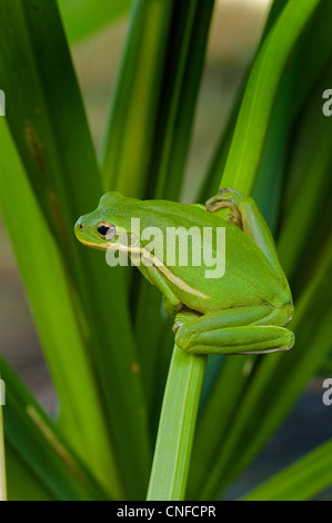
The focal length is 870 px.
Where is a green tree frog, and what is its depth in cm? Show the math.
Pixel: (192, 283)
Opposite edges: (101, 198), (292, 334)
Size in the image = √((292 − 101)² + (334 − 198)²) = 234 px
Real size ≈ 4.3 cm
Depth = focal length × real size / size in the image = 870 × 4.3 / 234 = 16.0 cm
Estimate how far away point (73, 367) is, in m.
0.209
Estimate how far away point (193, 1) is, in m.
0.203
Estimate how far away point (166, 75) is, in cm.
21.5
